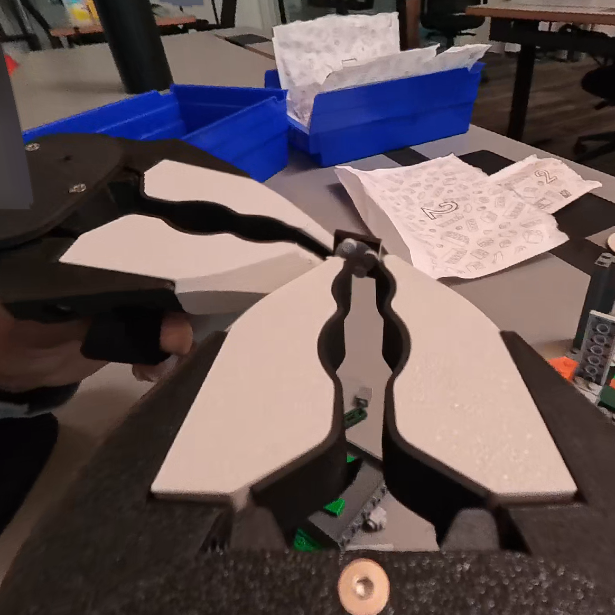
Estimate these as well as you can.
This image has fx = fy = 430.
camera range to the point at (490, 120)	2887 mm.
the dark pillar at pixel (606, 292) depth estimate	251 mm.
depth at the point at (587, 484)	61 mm.
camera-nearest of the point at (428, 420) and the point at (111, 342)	The point at (428, 420).
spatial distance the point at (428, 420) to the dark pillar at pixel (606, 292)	249 mm.
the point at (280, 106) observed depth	567 mm.
